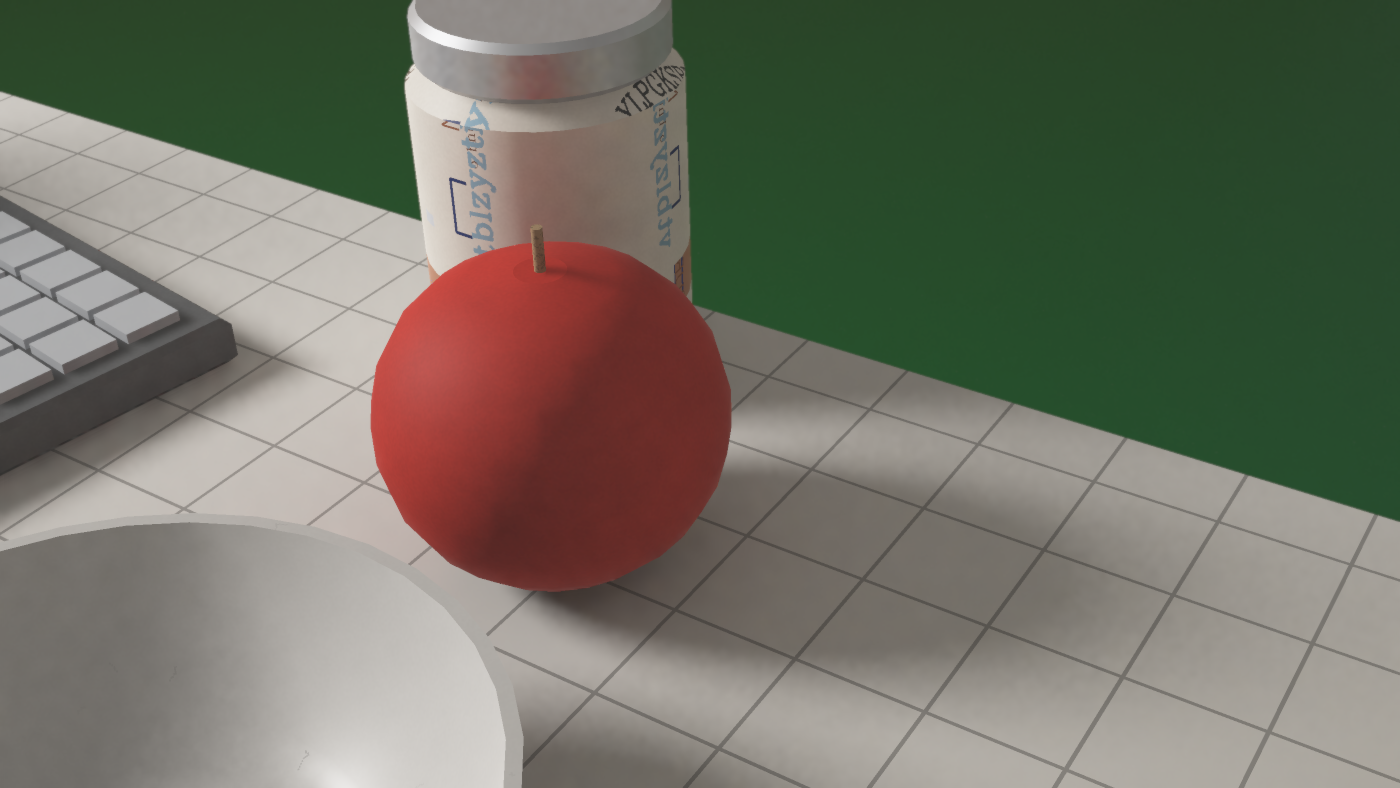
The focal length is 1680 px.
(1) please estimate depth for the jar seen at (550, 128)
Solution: Approx. 1.3 ft
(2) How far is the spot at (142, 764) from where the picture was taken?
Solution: Approx. 1.1 ft
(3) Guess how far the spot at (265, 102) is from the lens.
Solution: Approx. 9.7 ft
